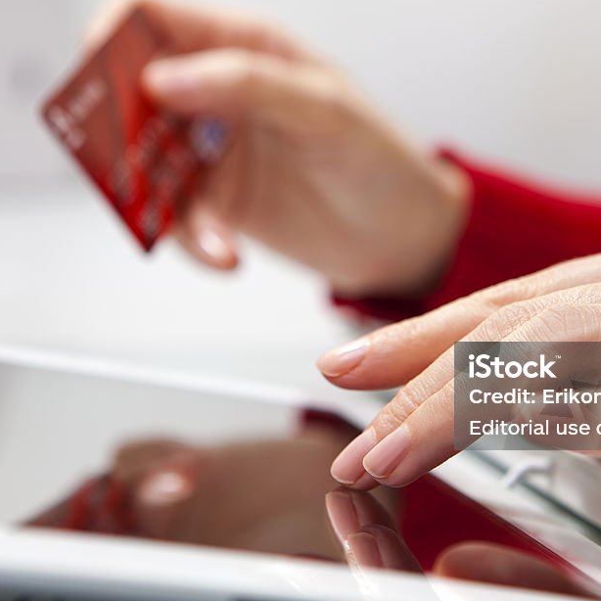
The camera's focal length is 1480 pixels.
The red credit card seen at (125, 131) sits 503 millimetres from the camera.
